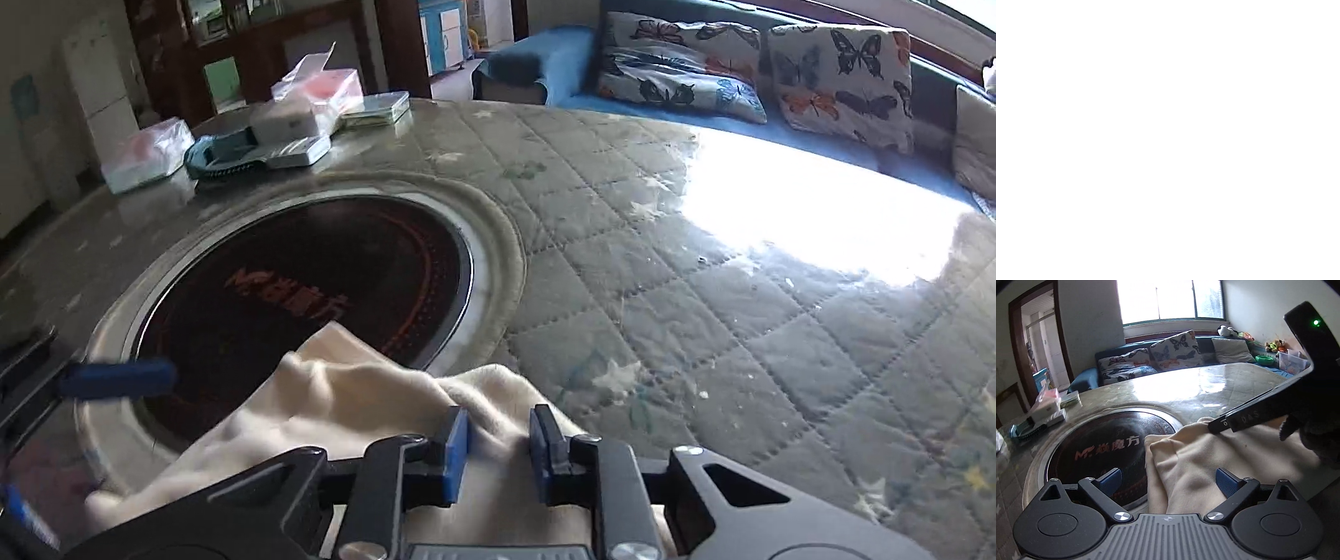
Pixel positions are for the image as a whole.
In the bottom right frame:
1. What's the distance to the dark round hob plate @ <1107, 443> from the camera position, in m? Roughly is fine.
It's about 0.25 m away.
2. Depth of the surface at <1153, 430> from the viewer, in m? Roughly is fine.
Looks like 0.27 m.
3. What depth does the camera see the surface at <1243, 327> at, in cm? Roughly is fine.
About 224 cm from the camera.
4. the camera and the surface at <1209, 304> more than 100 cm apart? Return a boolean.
true
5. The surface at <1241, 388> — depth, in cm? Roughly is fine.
38 cm or so.
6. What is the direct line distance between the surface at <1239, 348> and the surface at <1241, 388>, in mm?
It comes to 2067 mm.
